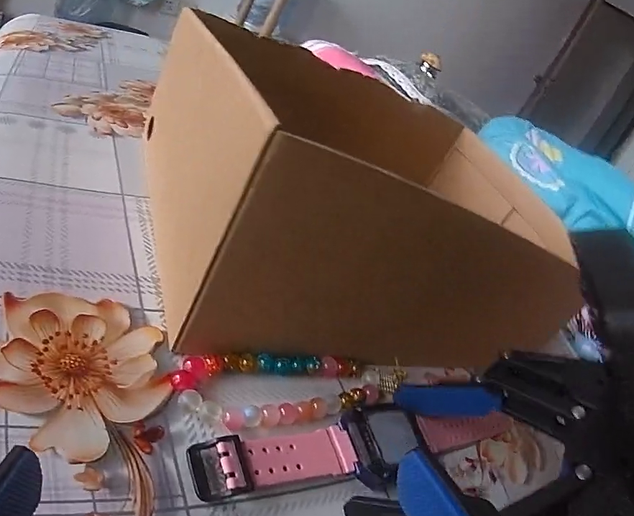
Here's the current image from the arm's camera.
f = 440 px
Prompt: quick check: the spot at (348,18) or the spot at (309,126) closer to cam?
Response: spot at (309,126)

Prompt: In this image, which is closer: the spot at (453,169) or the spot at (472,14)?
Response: spot at (453,169)

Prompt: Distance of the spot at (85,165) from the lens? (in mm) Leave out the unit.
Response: 266

